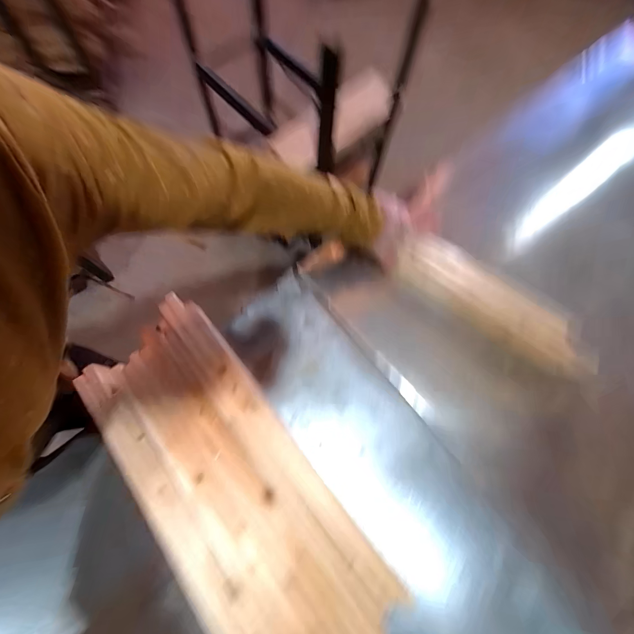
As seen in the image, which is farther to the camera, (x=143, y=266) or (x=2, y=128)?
(x=143, y=266)

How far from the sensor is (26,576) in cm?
37.9

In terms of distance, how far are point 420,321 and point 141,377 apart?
466mm

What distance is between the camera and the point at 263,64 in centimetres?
125.3

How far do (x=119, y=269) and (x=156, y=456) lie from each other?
3.936ft

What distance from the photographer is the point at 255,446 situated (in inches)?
15.66

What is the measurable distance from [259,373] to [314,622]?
12.04 inches

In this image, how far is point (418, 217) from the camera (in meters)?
0.506

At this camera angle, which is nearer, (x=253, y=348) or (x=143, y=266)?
(x=253, y=348)

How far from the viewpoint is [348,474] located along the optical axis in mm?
434

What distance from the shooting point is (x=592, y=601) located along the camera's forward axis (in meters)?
0.402

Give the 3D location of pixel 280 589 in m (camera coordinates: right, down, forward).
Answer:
(-0.044, 0.326, 0.352)

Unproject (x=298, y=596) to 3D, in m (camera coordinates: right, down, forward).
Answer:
(-0.022, 0.334, 0.351)

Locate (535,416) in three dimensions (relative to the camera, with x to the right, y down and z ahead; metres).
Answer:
(0.370, 0.169, 0.499)

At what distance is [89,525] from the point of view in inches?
16.28

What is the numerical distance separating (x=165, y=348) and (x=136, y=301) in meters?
1.032

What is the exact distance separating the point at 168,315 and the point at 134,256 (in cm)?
108.7

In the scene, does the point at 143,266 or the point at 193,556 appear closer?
the point at 193,556

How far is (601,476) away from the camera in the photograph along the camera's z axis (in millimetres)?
464

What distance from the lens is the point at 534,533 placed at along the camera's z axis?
1.487 feet

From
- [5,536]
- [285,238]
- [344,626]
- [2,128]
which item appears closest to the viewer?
[2,128]

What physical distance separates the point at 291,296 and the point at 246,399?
0.189m

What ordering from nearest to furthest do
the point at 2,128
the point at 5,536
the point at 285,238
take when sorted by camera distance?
the point at 2,128, the point at 5,536, the point at 285,238
